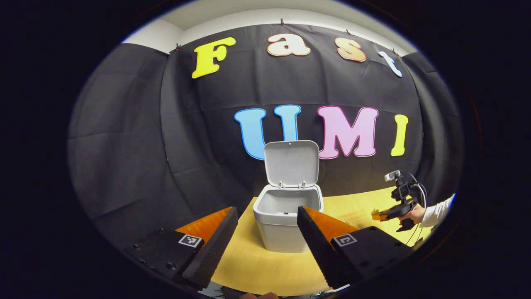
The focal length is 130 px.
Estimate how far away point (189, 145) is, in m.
0.67
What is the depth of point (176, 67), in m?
0.49
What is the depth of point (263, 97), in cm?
60.3
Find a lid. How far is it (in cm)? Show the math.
Position in the image: (290, 156)
Edges: (265, 163), (318, 163)
Size in pixels = 318 - 265 = 53 px
Physical size ≈ 19.7 cm
Depth = focal length · physical size / size in pixels = 130 · 19.7 / 53 = 48.3 cm
